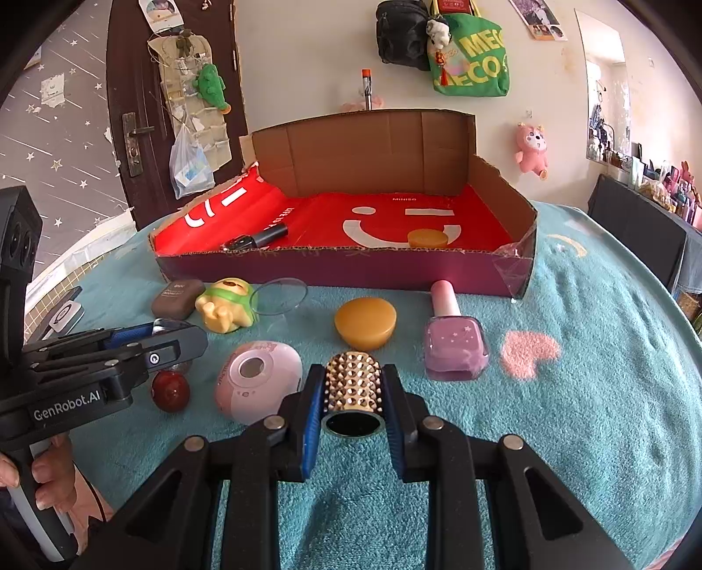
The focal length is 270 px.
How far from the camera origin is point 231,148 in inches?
43.32

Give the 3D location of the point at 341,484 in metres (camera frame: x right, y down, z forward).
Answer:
(-0.005, 0.079, 0.099)

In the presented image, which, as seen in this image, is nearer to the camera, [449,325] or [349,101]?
[449,325]

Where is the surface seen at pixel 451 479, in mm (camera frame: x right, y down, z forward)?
(24, 43, 53)

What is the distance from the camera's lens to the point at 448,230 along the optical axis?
11.04 inches

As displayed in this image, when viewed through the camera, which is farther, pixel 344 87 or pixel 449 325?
pixel 344 87

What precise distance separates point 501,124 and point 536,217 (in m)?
1.15

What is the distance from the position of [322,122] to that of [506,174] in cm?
103.7

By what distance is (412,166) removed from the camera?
0.36 meters

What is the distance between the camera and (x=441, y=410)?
0.12m

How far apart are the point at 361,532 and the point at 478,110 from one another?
1.32 m

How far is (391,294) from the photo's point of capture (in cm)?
20.3

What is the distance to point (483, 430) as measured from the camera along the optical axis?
110mm

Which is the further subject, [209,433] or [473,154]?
[473,154]

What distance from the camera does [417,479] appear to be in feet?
0.21

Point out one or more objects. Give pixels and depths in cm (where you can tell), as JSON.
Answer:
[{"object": "pink plush", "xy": [534, 147], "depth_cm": 78.2}, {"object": "pink round case", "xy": [256, 380], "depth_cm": 12.2}, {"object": "gold studded tube", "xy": [354, 386], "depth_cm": 10.1}, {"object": "green bag", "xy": [472, 62]}, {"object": "dark door", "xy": [141, 109]}]

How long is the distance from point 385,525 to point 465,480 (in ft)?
0.19

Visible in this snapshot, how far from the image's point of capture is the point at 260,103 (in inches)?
41.91
